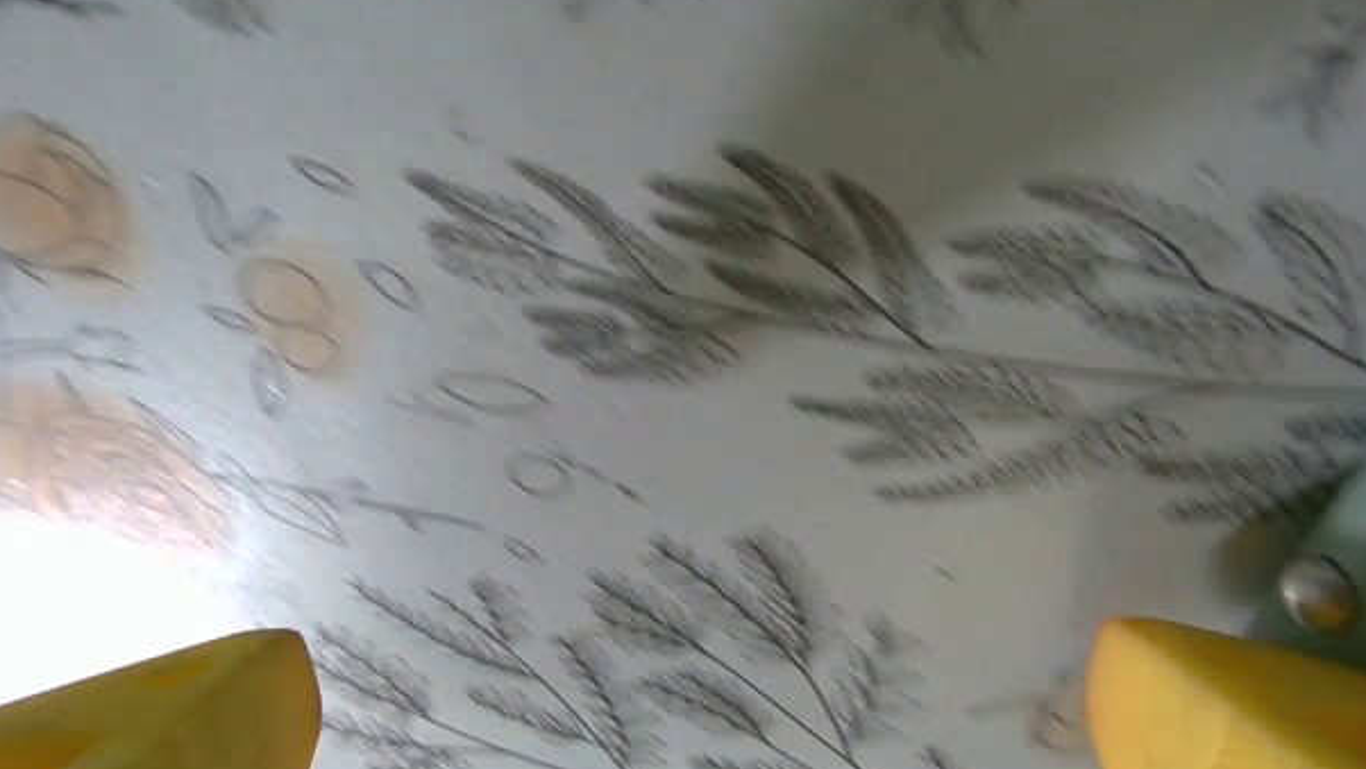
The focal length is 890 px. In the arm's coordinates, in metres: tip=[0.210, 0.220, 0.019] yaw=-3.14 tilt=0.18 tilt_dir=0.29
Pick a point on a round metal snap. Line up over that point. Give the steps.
Round metal snap: pixel (1317, 588)
Going straight down, the gripper lands at: (717, 596)
Gap right in the image ≈ 0.058 m
Gap up in the image ≈ 0.015 m
Image right, in the arm's axes = (cos(yaw), sin(yaw)) = (cos(-3.14), sin(-3.14)) = (-1.000, -0.002)
Image up, in the arm's axes = (-sin(yaw), cos(yaw)) = (0.002, -1.000)
Move = gap right · image right + gap up · image up = 0.058 · (-1.000, -0.002) + 0.015 · (0.002, -1.000) = (-0.058, -0.015) m
Goal = tip + move = (0.210, 0.220) + (-0.058, -0.015) = (0.152, 0.205) m
Distance to move = √((-0.058)² + (-0.015)²) = 0.060 m
Lined up before the move (within 0.02 m)? 0.060 ≥ 0.02, so no
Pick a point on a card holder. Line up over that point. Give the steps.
Card holder: pixel (1360, 536)
Going straight down, the gripper lands at: (717, 596)
Gap right in the image ≈ 0.060 m
Gap up in the image ≈ 0.020 m
Image right, in the arm's axes = (cos(yaw), sin(yaw)) = (cos(-3.14), sin(-3.14)) = (-1.000, -0.002)
Image up, in the arm's axes = (-sin(yaw), cos(yaw)) = (0.002, -1.000)
Move = gap right · image right + gap up · image up = 0.060 · (-1.000, -0.002) + 0.020 · (0.002, -1.000) = (-0.060, -0.020) m
Goal = tip + move = (0.210, 0.220) + (-0.060, -0.020) = (0.150, 0.200) m
Distance to move = √((-0.060)² + (-0.020)²) = 0.063 m
Lined up before the move (within 0.02 m)? 0.063 ≥ 0.02, so no
